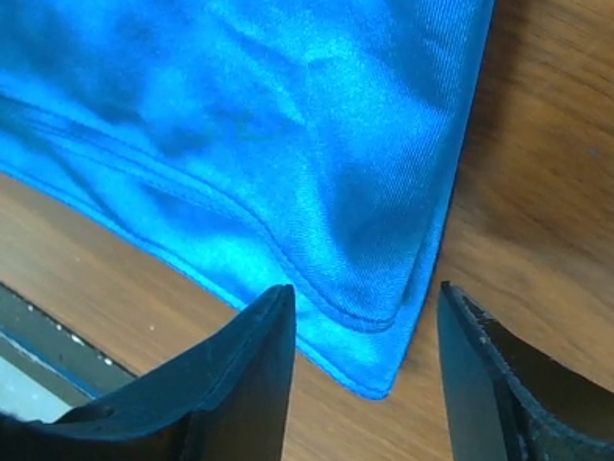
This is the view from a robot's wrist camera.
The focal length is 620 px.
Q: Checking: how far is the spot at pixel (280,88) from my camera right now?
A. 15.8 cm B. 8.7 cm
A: A
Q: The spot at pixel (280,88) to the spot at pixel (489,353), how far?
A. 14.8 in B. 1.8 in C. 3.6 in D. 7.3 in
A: C
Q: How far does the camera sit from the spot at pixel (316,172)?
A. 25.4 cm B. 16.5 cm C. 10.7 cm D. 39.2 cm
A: B
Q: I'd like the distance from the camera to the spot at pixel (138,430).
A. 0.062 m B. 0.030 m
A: A
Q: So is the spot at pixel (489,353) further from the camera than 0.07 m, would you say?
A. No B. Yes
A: B
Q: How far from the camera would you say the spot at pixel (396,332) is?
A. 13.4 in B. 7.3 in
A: B
